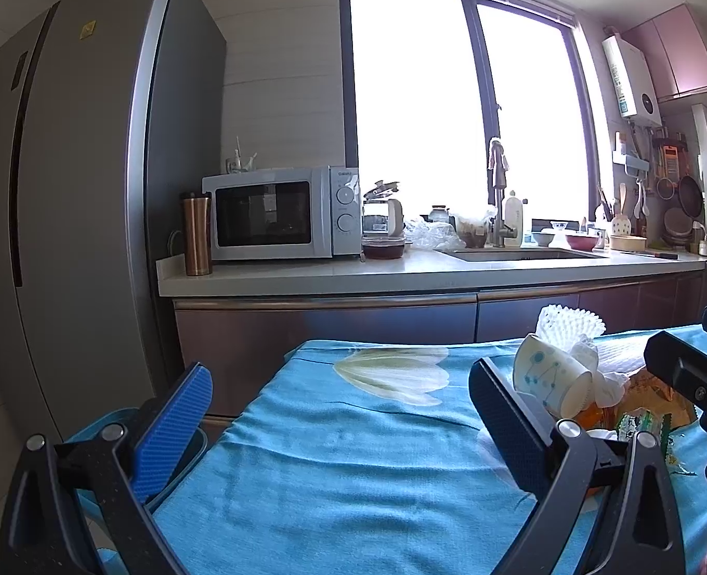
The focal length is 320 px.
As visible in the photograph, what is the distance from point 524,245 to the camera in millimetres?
1214

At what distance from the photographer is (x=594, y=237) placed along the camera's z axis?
1089 millimetres

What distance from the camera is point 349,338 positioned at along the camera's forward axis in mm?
706

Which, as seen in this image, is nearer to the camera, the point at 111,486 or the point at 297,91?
the point at 111,486

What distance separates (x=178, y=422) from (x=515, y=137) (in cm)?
168.3

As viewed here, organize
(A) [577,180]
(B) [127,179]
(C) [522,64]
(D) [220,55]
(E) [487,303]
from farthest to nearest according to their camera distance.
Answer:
(A) [577,180] → (C) [522,64] → (D) [220,55] → (E) [487,303] → (B) [127,179]

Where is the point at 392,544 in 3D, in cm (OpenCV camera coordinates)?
(2.8, 17.3, 16.4)

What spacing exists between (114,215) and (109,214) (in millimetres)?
15

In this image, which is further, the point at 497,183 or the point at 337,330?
the point at 497,183

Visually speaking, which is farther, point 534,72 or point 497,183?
point 534,72

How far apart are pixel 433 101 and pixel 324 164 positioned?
605 millimetres

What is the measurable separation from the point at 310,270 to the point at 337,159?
2.061ft

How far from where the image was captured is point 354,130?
1.219m

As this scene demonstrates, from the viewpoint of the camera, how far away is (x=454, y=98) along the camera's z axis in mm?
1244

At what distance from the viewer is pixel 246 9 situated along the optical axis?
961 mm

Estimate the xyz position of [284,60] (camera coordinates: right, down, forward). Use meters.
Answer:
(-0.276, -0.926, 1.054)

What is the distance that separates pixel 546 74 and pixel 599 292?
1323mm

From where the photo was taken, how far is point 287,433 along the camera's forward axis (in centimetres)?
29.1

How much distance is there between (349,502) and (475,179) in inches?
55.52

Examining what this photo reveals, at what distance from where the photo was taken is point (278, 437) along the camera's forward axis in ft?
0.925

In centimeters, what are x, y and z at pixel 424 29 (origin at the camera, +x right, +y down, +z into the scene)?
(36.4, -123.8, 115.8)

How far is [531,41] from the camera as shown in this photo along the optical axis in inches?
46.47

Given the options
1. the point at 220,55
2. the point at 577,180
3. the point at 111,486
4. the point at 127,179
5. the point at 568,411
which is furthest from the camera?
the point at 577,180
